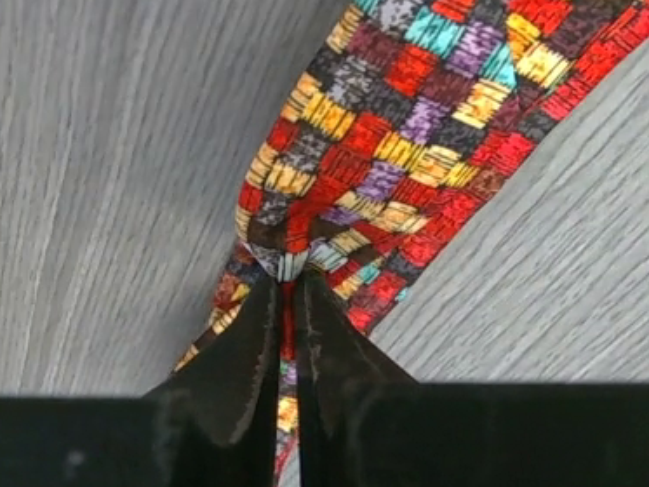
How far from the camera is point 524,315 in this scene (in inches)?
6.11

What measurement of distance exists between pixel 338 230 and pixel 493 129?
3.6cm

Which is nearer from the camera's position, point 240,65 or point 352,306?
point 240,65

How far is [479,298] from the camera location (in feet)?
0.503

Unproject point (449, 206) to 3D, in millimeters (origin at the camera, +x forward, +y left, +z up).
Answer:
(130, -24, 7)

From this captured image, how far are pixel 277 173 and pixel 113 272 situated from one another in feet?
0.199

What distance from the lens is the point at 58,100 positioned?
13.2 centimetres

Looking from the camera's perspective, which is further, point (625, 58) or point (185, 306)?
point (185, 306)

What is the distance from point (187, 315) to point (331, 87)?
81 millimetres

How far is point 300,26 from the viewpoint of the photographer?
114 millimetres

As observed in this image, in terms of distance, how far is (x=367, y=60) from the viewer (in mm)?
111

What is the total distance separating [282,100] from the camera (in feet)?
0.410

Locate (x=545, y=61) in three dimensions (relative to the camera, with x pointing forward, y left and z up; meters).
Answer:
(0.107, -0.035, 0.029)

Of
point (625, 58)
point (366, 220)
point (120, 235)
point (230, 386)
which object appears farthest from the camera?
point (120, 235)

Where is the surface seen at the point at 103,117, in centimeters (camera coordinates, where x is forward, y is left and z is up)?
(13.4, 4.4, 2.5)

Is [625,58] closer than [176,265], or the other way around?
[625,58]

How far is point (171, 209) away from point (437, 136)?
6.2cm

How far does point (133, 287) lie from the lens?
16.9 cm

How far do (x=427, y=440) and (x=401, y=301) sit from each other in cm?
12.0

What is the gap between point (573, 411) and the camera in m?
0.035

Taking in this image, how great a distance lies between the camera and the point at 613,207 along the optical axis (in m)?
0.131

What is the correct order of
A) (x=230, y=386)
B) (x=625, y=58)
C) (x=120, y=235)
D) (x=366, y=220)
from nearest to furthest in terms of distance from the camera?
(x=230, y=386), (x=625, y=58), (x=366, y=220), (x=120, y=235)

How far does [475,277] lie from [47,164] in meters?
0.095
